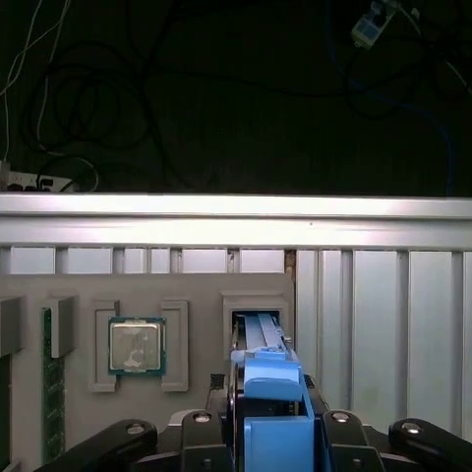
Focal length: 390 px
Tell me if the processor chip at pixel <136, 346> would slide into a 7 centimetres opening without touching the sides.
Yes.

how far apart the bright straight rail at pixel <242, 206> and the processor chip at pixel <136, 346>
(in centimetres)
11.7 centimetres.

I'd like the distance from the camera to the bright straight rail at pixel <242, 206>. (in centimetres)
27.2 centimetres.

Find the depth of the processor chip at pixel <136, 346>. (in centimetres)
25.0 centimetres.

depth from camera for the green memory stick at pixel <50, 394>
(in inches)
9.6 inches.

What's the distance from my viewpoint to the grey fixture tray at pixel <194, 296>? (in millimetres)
263 millimetres.

